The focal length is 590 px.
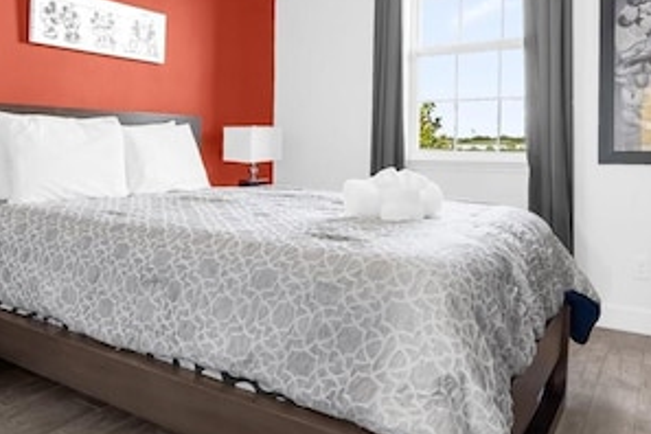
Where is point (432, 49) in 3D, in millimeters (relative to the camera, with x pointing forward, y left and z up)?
(4275, -743, 1216)

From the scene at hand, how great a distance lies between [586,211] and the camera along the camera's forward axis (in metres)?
3.82

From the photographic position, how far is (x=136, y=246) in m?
1.96

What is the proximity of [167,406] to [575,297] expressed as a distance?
67.2 inches

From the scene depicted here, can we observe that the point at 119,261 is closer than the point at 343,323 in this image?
No

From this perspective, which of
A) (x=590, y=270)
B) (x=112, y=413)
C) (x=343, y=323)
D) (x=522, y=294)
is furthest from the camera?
(x=590, y=270)

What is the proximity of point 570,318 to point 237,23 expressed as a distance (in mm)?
3164

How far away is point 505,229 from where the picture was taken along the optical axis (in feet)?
7.21

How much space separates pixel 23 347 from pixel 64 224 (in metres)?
0.51

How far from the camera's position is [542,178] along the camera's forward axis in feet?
12.5

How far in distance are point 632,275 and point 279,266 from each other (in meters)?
2.78

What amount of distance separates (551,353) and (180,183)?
2055mm

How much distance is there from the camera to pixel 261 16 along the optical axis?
471 centimetres

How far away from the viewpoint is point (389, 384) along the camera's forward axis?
4.83 ft

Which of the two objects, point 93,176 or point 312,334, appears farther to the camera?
point 93,176

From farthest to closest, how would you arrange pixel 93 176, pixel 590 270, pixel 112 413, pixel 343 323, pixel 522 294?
pixel 590 270
pixel 93 176
pixel 112 413
pixel 522 294
pixel 343 323

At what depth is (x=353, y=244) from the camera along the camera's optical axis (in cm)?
179

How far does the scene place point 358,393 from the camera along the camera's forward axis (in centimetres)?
152

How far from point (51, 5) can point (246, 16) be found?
190cm

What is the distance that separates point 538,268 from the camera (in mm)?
2233

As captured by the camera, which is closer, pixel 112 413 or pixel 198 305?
pixel 198 305

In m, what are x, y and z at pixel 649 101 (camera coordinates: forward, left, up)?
(3.58, -1.80, 0.67)

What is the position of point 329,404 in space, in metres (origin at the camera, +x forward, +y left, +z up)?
(1.56, 0.00, -0.46)
